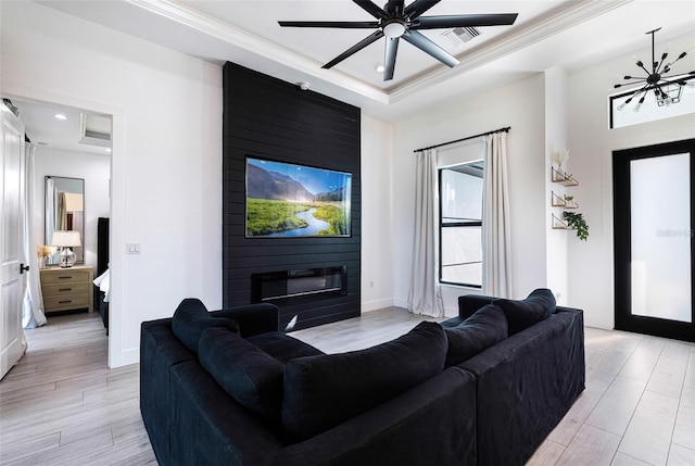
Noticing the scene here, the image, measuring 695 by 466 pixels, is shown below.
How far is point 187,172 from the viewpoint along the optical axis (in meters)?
3.52

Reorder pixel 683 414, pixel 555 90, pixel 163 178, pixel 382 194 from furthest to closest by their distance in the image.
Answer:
1. pixel 382 194
2. pixel 555 90
3. pixel 163 178
4. pixel 683 414

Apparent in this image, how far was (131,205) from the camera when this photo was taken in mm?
3199

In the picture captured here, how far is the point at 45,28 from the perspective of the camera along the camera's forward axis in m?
2.80

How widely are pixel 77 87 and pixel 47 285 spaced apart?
3.46 meters

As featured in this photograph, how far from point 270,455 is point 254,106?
3791mm

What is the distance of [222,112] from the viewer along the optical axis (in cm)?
375

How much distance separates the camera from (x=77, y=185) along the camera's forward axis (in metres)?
5.55

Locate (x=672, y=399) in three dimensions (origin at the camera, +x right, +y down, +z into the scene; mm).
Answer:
(2477, 1266, 2436)

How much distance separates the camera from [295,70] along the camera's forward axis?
3.83m

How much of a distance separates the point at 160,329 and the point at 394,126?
4994mm

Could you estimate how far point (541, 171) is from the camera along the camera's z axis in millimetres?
3963

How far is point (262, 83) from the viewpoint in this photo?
391cm

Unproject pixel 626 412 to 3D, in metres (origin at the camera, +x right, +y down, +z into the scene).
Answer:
(1.97, 1.27, 2.27)

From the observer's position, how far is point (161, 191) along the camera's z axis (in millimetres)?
3363

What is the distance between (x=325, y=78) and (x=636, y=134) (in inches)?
156

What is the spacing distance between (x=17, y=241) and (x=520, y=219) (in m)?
5.64

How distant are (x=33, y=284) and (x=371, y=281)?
4.78 m

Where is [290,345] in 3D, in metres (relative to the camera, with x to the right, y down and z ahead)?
(-0.40, 0.80, 2.27)

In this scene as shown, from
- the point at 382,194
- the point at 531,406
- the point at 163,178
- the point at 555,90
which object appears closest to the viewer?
the point at 531,406

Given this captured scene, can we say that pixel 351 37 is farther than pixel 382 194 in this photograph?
No

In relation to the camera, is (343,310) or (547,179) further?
(343,310)

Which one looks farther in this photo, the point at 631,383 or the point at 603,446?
the point at 631,383
